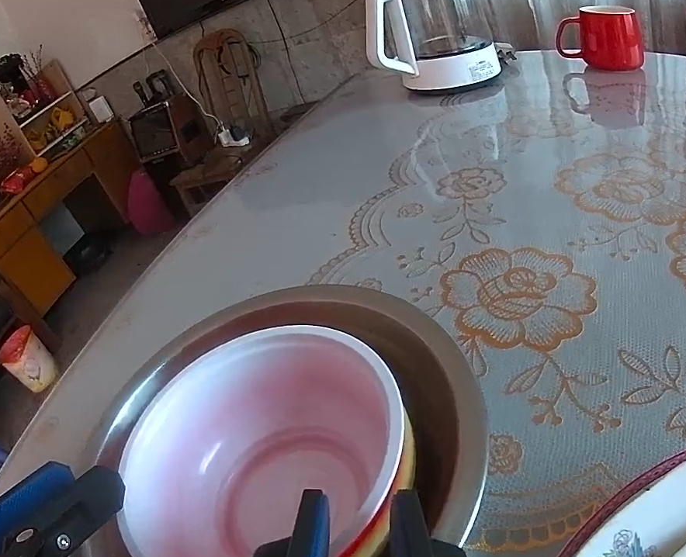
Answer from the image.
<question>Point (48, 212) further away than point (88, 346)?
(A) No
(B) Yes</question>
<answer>(B)</answer>
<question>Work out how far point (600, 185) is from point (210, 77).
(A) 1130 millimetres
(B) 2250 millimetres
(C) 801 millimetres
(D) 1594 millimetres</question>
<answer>(B)</answer>
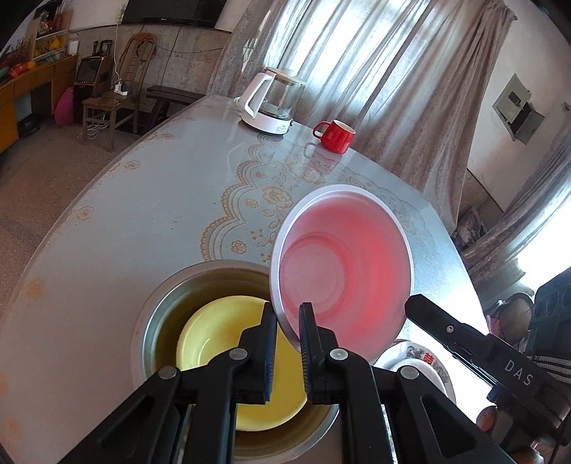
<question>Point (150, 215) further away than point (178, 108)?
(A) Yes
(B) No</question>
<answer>(B)</answer>
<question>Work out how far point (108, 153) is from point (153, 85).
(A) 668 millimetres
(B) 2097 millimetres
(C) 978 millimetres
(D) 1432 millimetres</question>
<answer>(A)</answer>
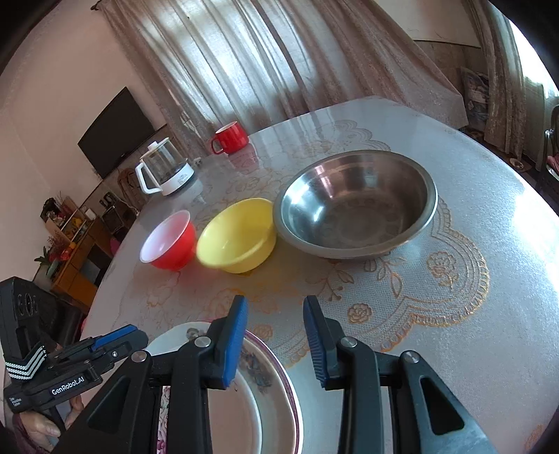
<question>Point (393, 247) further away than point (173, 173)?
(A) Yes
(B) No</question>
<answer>(B)</answer>
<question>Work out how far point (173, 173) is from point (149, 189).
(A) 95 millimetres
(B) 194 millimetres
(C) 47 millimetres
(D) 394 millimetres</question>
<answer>(A)</answer>
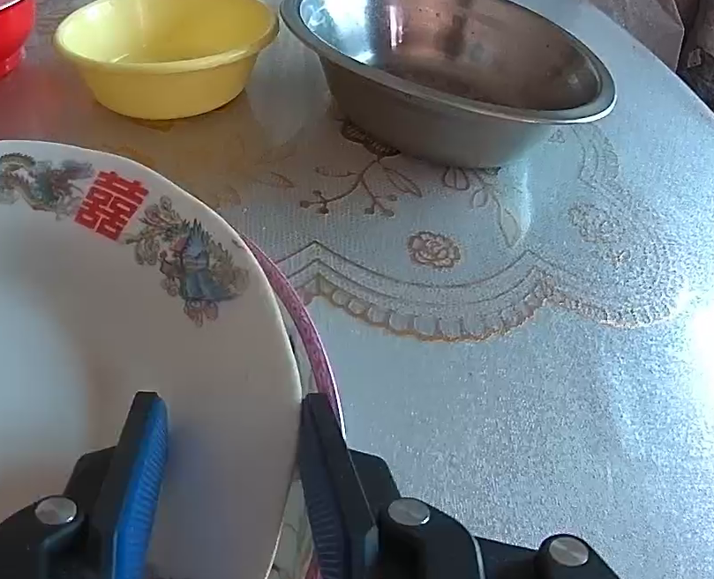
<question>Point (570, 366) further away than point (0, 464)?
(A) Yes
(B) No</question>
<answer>(A)</answer>
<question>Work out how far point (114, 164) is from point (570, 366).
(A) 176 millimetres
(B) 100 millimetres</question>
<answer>(A)</answer>
